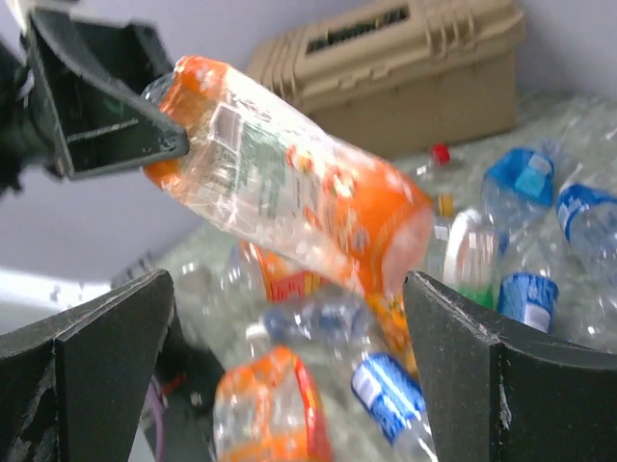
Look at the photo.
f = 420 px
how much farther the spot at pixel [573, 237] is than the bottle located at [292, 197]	243 millimetres
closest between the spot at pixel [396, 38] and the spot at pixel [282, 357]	the spot at pixel [282, 357]
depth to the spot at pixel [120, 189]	760 millimetres
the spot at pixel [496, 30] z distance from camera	547 millimetres
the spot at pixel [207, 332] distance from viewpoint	624 millimetres
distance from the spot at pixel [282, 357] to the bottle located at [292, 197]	324 millimetres
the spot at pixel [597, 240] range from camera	434 millimetres
